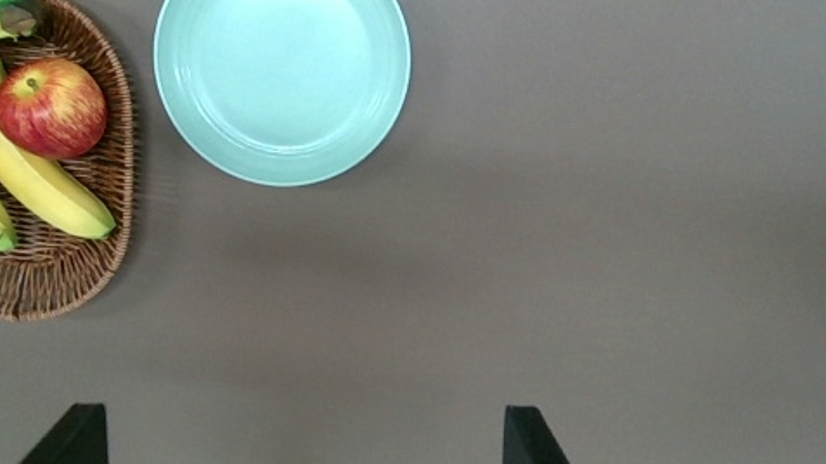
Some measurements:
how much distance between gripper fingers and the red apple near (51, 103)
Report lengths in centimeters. Distance is 38.5 cm.
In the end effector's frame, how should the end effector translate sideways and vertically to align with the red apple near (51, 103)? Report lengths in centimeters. It's 20.2 cm to the left and 8.0 cm up.
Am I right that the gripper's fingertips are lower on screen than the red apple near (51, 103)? Yes.
